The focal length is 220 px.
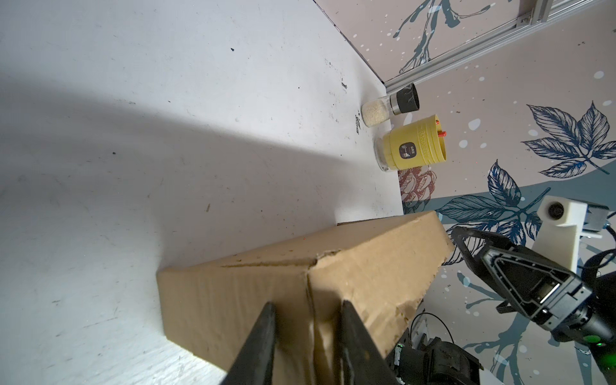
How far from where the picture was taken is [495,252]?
0.253 m

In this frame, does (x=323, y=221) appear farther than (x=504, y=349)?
No

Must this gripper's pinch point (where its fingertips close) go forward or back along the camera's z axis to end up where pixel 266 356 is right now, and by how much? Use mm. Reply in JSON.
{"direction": "back", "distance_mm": 24}

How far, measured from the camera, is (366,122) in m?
0.579

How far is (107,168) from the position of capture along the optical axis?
0.537 feet

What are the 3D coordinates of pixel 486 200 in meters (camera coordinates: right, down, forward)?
(0.539, 0.036, 0.649)

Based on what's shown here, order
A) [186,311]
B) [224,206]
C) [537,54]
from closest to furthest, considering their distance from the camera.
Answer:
[186,311]
[224,206]
[537,54]

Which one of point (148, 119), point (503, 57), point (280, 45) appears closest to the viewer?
point (148, 119)

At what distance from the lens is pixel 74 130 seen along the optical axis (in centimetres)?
15.3

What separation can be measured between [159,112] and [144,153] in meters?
0.039

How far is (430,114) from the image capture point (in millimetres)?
766

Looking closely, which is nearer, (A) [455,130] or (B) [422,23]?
(B) [422,23]

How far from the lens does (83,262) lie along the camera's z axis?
0.482ft

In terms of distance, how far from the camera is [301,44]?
1.323 feet

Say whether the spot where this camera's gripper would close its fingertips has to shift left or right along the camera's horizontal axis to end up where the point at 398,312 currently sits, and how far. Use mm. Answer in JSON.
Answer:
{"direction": "right", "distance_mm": 55}

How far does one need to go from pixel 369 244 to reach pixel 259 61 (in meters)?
0.289

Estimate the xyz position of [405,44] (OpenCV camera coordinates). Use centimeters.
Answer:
(30.9, -41.9, 67.8)

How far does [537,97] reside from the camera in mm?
591

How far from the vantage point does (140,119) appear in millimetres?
185

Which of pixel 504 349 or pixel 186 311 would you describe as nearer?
pixel 186 311

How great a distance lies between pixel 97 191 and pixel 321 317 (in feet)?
0.592

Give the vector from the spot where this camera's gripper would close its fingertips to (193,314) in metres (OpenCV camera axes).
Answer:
(-0.073, 0.026, 0.047)

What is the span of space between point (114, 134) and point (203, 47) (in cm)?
13.5

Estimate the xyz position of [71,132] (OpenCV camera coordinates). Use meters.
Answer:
(-0.165, -0.036, 0.151)

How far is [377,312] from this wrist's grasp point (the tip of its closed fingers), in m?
0.043

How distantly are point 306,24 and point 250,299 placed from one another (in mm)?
479

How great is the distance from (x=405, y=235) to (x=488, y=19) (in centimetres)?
77.9
